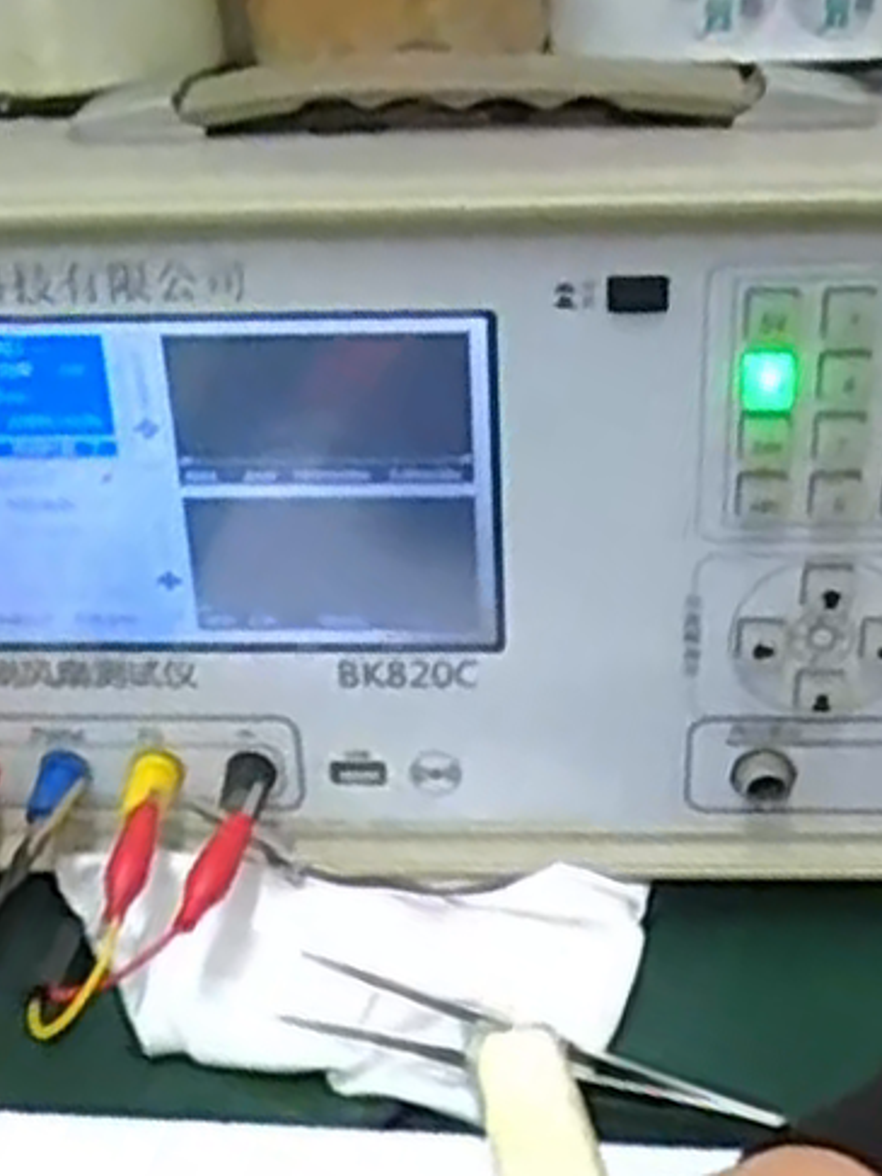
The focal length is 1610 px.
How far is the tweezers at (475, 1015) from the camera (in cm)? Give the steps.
Edges: (316, 964), (776, 1113)
Physical size across the line of sight ~ 11.3 cm
Size in pixels = sqrt((776 - 316)**2 + (1113 - 964)**2) = 484 px
Depth = focal length * physical size / size in pixels = 1610 * 11.3 / 484 = 37.6 cm
